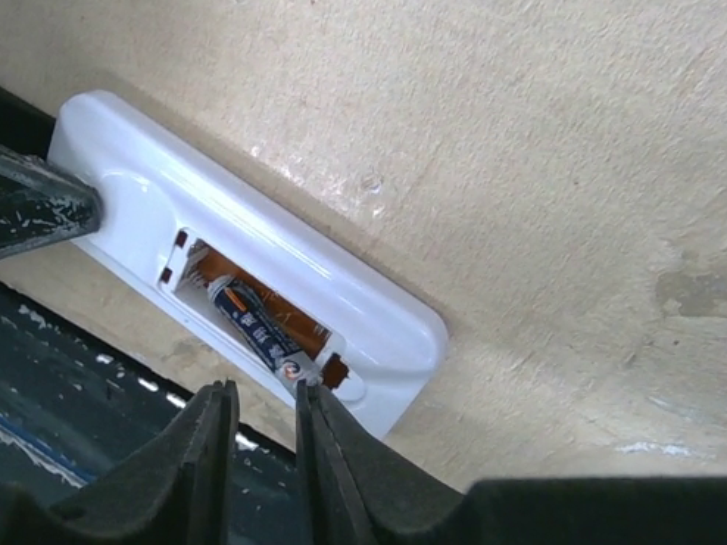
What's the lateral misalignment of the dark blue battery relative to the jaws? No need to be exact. 9 mm to the left
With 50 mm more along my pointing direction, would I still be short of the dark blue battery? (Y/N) N
